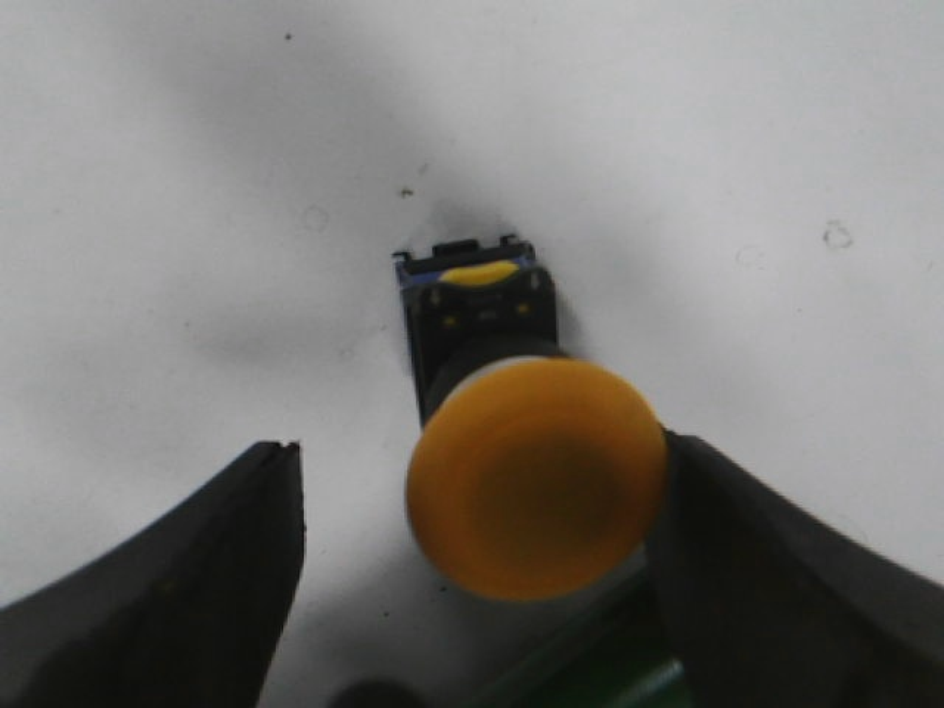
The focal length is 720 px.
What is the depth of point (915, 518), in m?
0.23
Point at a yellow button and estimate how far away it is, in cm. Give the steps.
Position in the image: (536, 480)
Edges: (425, 550), (649, 408)
Apparent span = √((649 - 425)² + (550 - 408)²) = 265 px
Real span ≈ 3.8 cm
Depth = focal length · real span / apparent span = 720 · 3.8 / 265 = 10.3 cm
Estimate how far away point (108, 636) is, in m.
0.07
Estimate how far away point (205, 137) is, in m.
0.15
